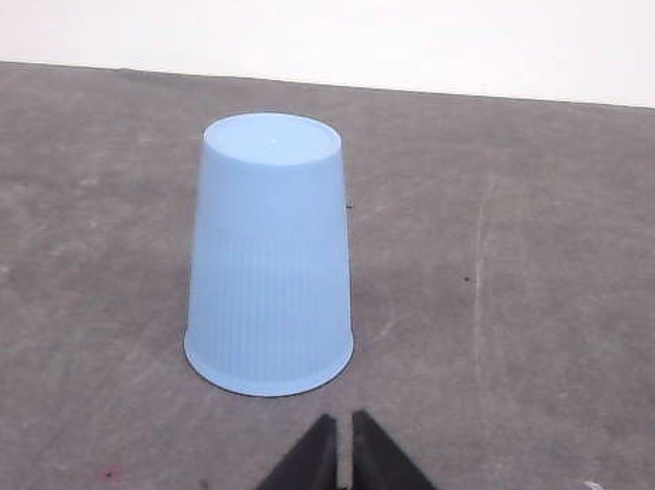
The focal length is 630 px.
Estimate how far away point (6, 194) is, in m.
0.424
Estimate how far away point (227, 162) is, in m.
0.241
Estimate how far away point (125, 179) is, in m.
0.458
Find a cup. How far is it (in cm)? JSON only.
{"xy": [267, 334], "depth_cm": 27.2}
